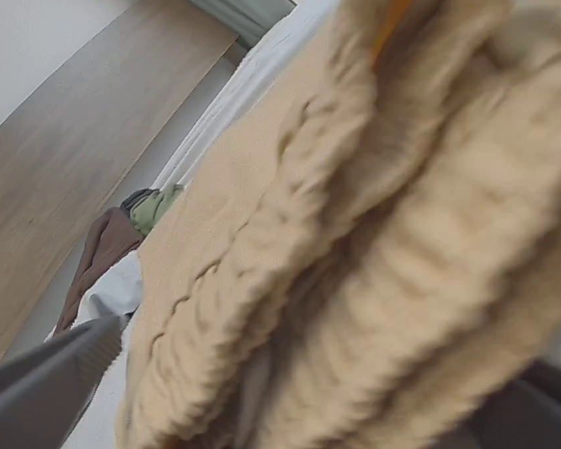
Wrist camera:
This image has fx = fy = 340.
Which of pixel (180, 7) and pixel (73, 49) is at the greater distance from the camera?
pixel (180, 7)
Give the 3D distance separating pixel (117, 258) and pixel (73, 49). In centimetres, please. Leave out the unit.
97
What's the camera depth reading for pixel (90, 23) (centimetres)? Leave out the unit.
100
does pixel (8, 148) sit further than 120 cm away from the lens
no
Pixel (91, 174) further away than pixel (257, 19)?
no
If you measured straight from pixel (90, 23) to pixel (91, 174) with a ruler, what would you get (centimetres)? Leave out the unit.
61
